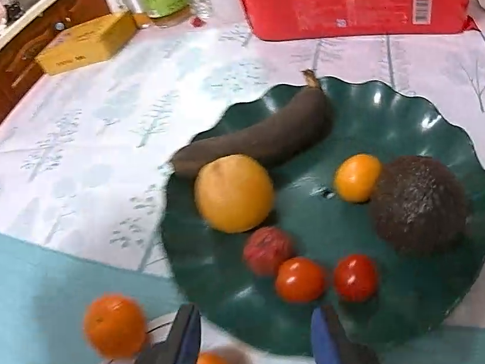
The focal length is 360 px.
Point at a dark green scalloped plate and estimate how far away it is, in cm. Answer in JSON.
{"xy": [382, 122], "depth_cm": 27.7}
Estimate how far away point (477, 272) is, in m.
0.181
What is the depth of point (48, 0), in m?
1.153
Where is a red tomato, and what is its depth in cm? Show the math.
Position in the image: (356, 276)
Endpoints: (355, 254), (355, 302)
Apparent span = 302 - 254 = 48 px
Real span ~ 2.8 cm
Distance from the camera = focal length * real span / apparent span = 360 * 2.8 / 48 = 21.0 cm
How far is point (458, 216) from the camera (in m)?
0.179
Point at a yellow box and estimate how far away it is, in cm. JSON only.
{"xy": [95, 40], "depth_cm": 48.4}
